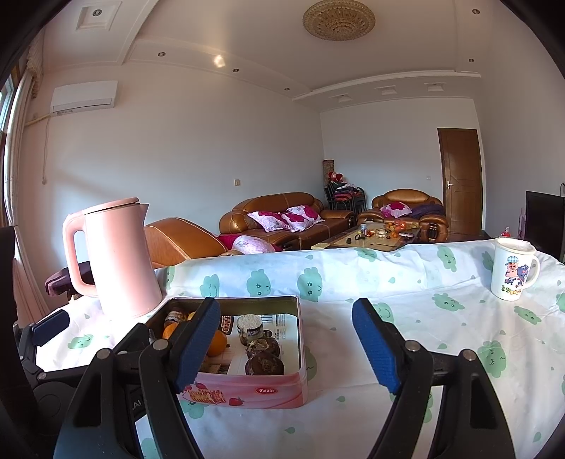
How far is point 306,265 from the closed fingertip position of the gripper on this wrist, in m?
0.257

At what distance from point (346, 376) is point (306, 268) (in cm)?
21.5

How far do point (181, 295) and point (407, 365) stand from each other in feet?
1.361

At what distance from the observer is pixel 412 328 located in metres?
0.239

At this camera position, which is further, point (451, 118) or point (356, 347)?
point (451, 118)

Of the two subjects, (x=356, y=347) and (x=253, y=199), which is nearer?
(x=356, y=347)

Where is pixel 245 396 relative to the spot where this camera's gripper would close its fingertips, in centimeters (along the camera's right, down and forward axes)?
(-3.6, 9.8, 2.4)

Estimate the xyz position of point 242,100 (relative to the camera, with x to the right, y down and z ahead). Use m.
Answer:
(-0.664, -2.190, 2.779)

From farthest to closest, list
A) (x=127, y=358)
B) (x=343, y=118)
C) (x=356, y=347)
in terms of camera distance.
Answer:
(x=343, y=118), (x=356, y=347), (x=127, y=358)

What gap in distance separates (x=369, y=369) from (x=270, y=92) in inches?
162.98

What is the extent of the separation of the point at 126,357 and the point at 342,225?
3.340 m

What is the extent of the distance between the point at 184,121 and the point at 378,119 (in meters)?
3.683

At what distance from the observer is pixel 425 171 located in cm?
340.7

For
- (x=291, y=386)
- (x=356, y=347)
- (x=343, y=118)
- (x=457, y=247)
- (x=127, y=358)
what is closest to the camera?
(x=127, y=358)

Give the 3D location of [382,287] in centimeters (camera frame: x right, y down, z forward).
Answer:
(17.0, 7.8, 34.9)

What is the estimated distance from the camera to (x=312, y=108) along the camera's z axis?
4.165 metres

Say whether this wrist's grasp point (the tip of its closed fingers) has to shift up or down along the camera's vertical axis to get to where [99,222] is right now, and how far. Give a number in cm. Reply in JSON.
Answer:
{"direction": "up", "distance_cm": 7.1}

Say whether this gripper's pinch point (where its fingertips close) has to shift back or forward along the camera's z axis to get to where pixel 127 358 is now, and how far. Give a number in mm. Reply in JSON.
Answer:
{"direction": "back", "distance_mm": 63}

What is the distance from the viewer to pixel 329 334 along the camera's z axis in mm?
260

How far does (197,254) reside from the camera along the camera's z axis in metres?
1.135

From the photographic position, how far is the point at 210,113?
2.420 metres

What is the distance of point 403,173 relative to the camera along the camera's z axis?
12.075 feet

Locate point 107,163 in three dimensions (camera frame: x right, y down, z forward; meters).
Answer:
(-1.799, -0.805, 1.541)

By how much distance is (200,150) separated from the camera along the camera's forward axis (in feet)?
7.892

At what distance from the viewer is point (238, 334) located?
275mm

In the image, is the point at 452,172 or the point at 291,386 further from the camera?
the point at 452,172

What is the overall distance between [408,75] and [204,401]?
4.199 meters
